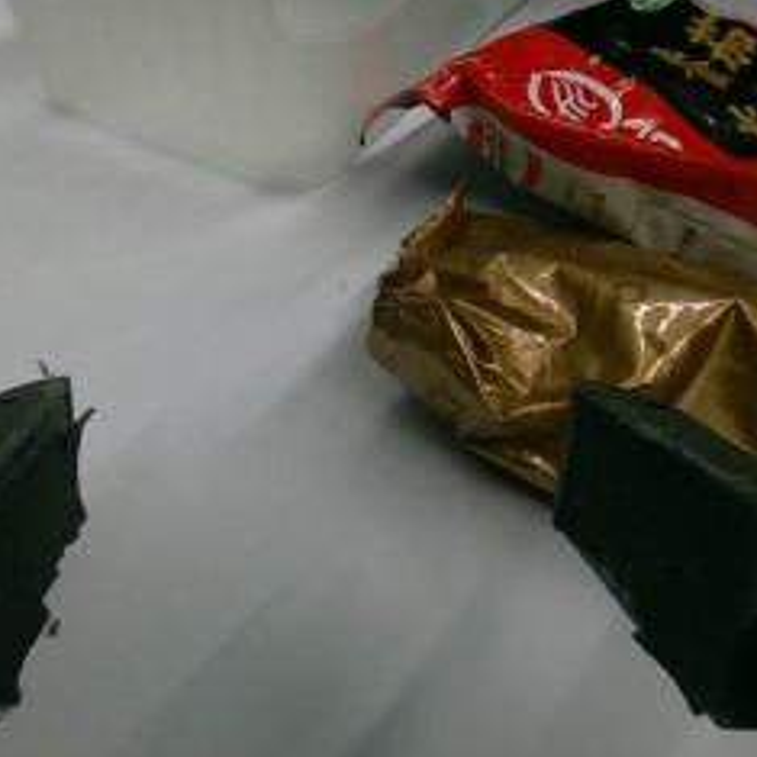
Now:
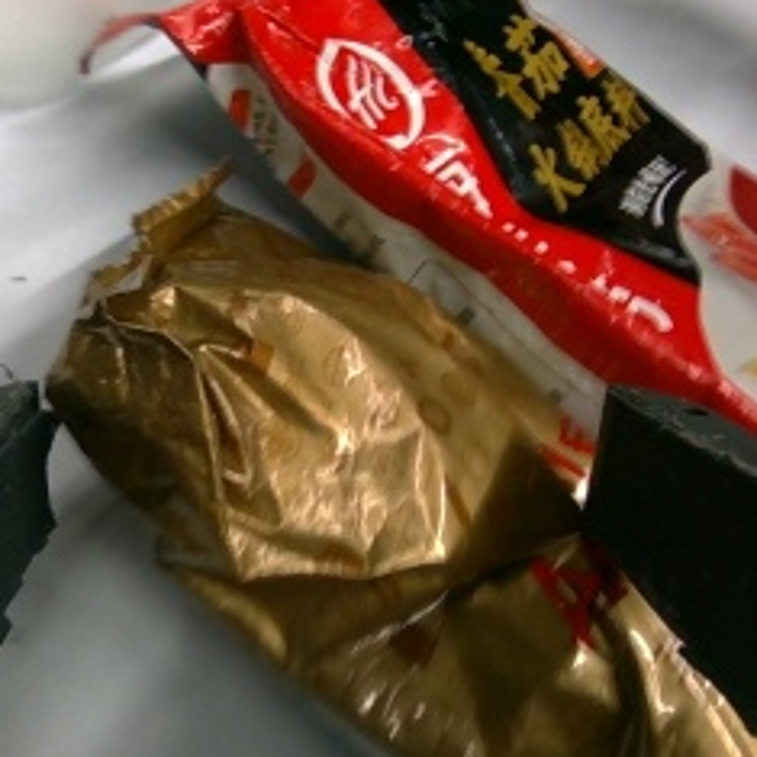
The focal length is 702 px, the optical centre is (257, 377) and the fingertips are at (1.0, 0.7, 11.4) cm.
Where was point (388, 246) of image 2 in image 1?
[609, 199]
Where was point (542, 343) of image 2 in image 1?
out of view
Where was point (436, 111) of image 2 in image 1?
[632, 101]
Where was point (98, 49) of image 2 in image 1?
[369, 126]
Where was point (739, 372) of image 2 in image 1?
out of view
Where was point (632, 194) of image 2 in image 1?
out of view
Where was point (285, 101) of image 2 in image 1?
[508, 118]
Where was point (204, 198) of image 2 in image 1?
[453, 212]
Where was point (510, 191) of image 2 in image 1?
[713, 143]
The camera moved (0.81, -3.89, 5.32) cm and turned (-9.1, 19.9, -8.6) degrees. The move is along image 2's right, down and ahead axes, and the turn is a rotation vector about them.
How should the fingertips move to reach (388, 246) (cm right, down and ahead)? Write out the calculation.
Match in image 1: (609, 199)
Lens distortion: small
With the camera's turn undone = (609, 199) rotated by (9.1, -19.9, 8.6) degrees = (378, 136)
Shift in y = 136 - 246 = -110 px
Pixels from centre = 136 - 377 = -241 px
Depth = (focal length * move down - pixels from centre * move ahead) / shift = (702 * (-3.89) - (-241) * 5.32) / (-110) = (-2730.78 - (-1282.12)) / (-110) = -1448.66 / (-110) = 13.2 cm
Right of the camera = (x - centre x) * depth / focal length = (388 - 257) * 13.2 / 702 = 2.5 cm
Down from the camera = (y - centre y) * depth / focal length = (246 - 377) * 13.2 / 702 = -2.5 cm
Offset = (right, down, depth) - fingertips = (2.5, -2.5, 13.2) - (1.0, 0.7, 11.4) = (1.5, -3.2, 1.8) cm
Between the fingers? no
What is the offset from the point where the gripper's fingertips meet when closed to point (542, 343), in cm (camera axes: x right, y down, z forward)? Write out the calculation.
Match in image 1: out of view, so can't triangulate
Estimated depth ~ 12.1 cm
Right of the camera = (x - centre x) * depth / focal length = (542 - 257) * 12.1 / 702 = 4.9 cm
Down from the camera = (y - centre y) * depth / focal length = (343 - 377) * 12.1 / 702 = -0.6 cm
Offset = (right, down, depth) - fingertips = (4.9, -0.6, 12.1) - (1.0, 0.7, 11.4) = (3.9, -1.3, 0.7) cm
Between the fingers? maybe
